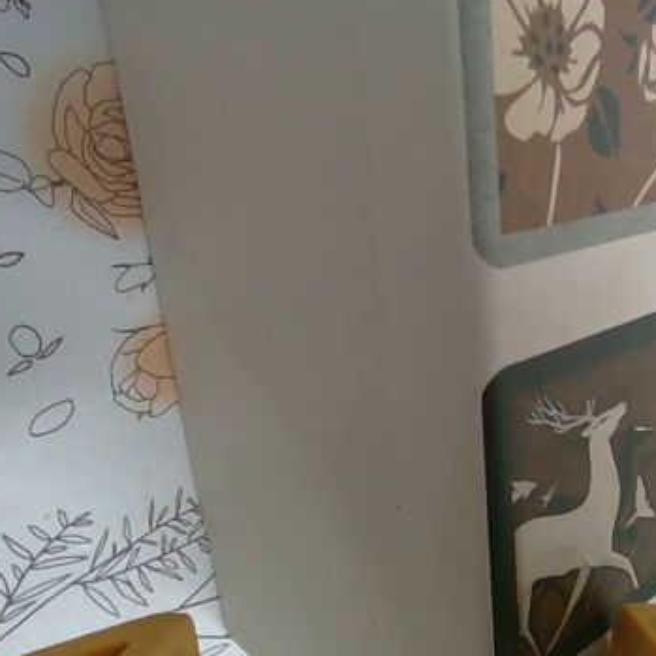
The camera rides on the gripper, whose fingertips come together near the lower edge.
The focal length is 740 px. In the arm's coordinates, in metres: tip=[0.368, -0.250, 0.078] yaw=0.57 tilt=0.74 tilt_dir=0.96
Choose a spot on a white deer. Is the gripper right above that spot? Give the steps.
White deer: at (553, 544)
Spot straight below the gripper: (403, 646)
Offset right in the image: about 0.006 m
Offset up in the image: about 0.017 m
Image right, in the arm's axes = (cos(yaw), sin(yaw)) = (cos(0.57), sin(0.57)) = (0.842, 0.540)
Image up, in the arm's axes = (-sin(yaw), cos(yaw)) = (-0.540, 0.842)
Move = offset right * image right + offset up * image up = 0.006 * (0.842, 0.540) + 0.017 * (-0.540, 0.842) = (-0.004, 0.018) m
New position = tip + move = (0.368, -0.250) + (-0.004, 0.018) = (0.364, -0.232) m
Length of the move = sqrt((-0.004)^2 + 0.018^2) = 0.018 m
Lined up (within 0.02 m)? 0.018 < 0.02, so yes
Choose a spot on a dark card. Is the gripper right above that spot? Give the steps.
Dark card: at (594, 421)
Spot straight below the gripper: (403, 646)
Offset right in the image: about 0.012 m
Offset up in the image: about 0.030 m
Image right, in the arm's axes = (cos(yaw), sin(yaw)) = (cos(0.57), sin(0.57)) = (0.842, 0.540)
Image up, in the arm's axes = (-sin(yaw), cos(yaw)) = (-0.540, 0.842)
Move = offset right * image right + offset up * image up = 0.012 * (0.842, 0.540) + 0.030 * (-0.540, 0.842) = (-0.006, 0.032) m
New position = tip + move = (0.368, -0.250) + (-0.006, 0.032) = (0.362, -0.218) m
Length of the move = sqrt((-0.006)^2 + 0.032^2) = 0.033 m
Lined up (within 0.02 m)? 0.033 >= 0.02, so no
